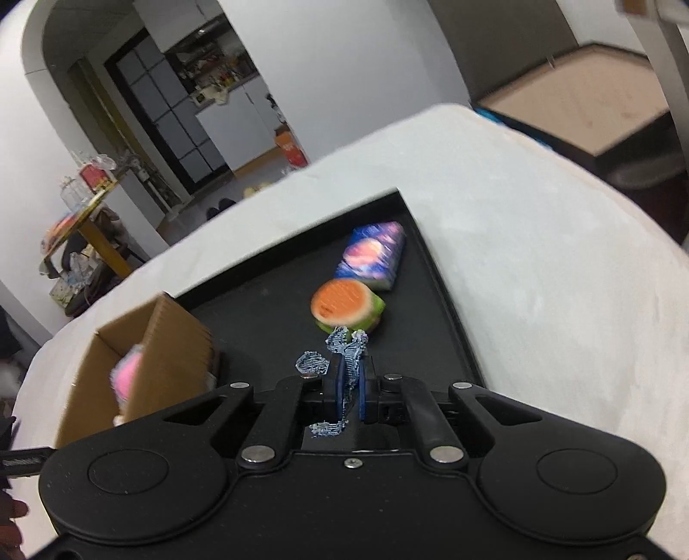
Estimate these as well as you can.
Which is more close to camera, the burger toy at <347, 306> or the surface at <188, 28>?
That's the burger toy at <347, 306>.
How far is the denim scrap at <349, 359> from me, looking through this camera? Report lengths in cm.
13.6 centimetres, roughly.
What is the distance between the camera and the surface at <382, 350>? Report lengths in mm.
Roughly 227 millimetres from the viewpoint.
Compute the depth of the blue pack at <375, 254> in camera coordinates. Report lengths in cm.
I'd estimate 26.7 centimetres.
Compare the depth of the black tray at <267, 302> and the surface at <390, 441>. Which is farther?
The black tray at <267, 302> sits farther back.
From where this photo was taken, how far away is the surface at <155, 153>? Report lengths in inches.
96.7 inches or so.
